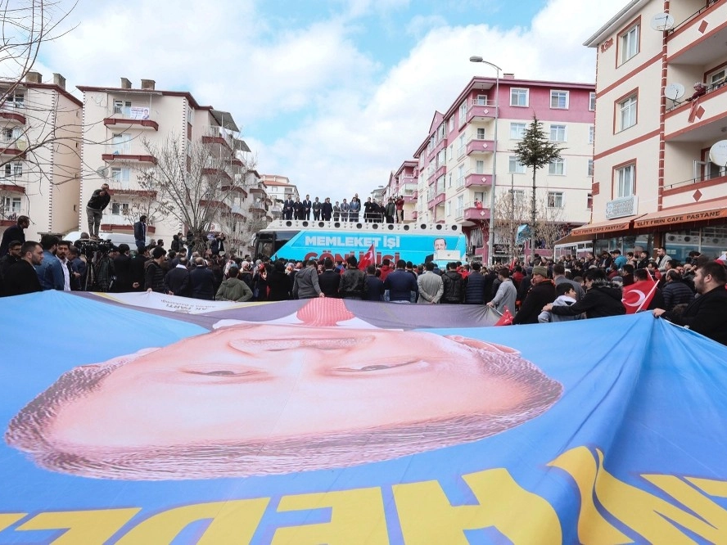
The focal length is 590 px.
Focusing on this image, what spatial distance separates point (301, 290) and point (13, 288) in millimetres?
5348

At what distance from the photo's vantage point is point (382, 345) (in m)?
4.94

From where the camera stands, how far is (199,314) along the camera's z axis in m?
6.98

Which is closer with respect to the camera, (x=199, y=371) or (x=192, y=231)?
(x=199, y=371)

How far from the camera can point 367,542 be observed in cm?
217

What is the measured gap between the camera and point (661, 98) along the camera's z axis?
24769 millimetres

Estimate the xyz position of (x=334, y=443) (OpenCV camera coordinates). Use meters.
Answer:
(-0.15, 0.87, 3.03)

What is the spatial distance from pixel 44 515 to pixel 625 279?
38.8 feet

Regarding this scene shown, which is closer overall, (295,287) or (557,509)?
(557,509)

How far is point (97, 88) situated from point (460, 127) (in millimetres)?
31739

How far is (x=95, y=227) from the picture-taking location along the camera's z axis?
1525 centimetres

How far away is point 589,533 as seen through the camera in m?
2.30

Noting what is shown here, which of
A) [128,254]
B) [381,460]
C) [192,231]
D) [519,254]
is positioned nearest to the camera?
[381,460]

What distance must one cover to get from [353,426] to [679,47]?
26.0 meters

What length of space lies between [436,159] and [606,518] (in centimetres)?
6659

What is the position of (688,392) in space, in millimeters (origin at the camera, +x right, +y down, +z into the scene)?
(1931, 713, 3521)

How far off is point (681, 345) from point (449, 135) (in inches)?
2327

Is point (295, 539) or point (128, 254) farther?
point (128, 254)

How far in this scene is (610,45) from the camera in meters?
29.2

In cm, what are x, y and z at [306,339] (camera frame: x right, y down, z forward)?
(-49, 57, 507)

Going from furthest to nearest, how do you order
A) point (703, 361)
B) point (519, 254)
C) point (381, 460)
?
1. point (519, 254)
2. point (703, 361)
3. point (381, 460)

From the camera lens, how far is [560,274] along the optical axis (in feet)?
30.3

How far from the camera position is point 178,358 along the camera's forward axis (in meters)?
4.55
